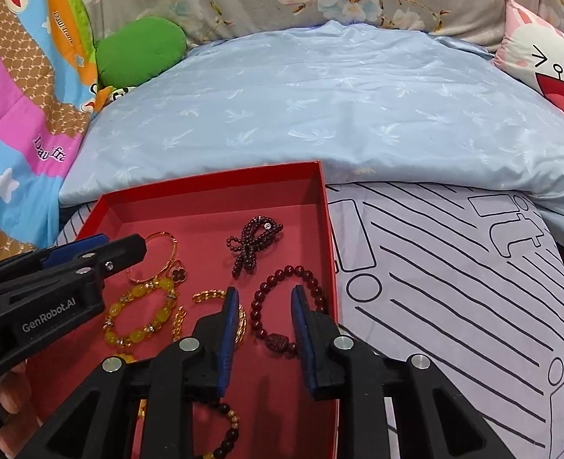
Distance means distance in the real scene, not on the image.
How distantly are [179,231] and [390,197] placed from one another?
0.209 meters

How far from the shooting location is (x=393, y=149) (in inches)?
8.87

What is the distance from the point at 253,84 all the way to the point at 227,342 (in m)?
0.429

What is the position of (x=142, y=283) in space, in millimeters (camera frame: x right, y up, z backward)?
(-127, -50, -208)

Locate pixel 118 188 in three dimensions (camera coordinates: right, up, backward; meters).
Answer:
(-0.204, 0.053, -0.273)

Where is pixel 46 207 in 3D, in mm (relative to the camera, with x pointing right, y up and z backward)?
(-382, 39, -287)

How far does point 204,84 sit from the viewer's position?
17.89 inches

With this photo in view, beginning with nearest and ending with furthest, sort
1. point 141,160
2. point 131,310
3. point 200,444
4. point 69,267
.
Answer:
1. point 69,267
2. point 200,444
3. point 131,310
4. point 141,160

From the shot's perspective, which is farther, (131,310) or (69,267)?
(131,310)

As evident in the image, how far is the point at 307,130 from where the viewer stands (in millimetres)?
268

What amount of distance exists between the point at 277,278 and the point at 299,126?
177 mm

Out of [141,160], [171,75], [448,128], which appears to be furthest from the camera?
[171,75]

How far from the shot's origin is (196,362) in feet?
0.231

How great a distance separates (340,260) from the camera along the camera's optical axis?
0.197 meters

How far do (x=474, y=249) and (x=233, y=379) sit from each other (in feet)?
0.717

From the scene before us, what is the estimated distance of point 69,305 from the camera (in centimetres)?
6.9

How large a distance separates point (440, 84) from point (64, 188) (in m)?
0.661

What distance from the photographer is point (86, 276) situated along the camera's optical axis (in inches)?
3.04

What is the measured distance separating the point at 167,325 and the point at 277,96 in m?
0.328

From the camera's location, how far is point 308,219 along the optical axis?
22.7 cm

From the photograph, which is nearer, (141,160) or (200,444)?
(200,444)

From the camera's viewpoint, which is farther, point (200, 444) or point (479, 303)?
point (479, 303)

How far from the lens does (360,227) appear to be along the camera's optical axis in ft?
0.702
